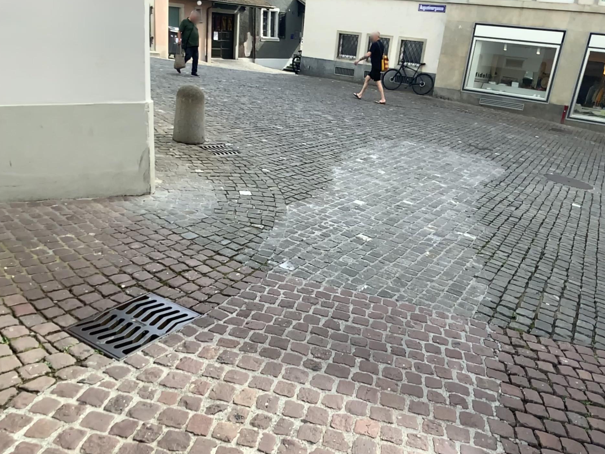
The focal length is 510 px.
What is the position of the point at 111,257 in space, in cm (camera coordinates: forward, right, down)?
(316, -118, 19)

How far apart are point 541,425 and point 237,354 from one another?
139 centimetres

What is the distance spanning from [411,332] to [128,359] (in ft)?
4.89

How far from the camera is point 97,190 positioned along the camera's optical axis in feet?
13.2

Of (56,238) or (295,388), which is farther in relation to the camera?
(56,238)

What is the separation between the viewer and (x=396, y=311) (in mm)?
3060

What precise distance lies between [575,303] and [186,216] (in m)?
2.95

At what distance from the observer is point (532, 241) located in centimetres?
494

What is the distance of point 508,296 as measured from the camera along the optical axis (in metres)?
3.57

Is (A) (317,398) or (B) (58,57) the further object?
(B) (58,57)

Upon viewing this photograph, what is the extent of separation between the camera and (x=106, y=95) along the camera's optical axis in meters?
3.85

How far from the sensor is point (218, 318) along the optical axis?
2.67 meters

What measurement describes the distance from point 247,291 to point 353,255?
109 centimetres

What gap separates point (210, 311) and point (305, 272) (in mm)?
862

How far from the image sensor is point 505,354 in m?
2.78

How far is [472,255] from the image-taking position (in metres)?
4.25

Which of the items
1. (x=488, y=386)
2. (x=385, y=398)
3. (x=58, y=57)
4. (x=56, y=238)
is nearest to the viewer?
(x=385, y=398)

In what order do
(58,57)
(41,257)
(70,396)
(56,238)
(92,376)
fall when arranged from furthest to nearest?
(58,57) > (56,238) > (41,257) > (92,376) > (70,396)

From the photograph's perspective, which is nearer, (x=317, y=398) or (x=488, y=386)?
(x=317, y=398)

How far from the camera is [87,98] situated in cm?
377

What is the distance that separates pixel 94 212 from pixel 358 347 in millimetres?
2283

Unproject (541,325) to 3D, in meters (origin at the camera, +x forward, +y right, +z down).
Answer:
(3.23, 1.51, 0.62)

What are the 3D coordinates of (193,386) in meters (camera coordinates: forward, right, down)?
(2.13, -0.45, 0.66)
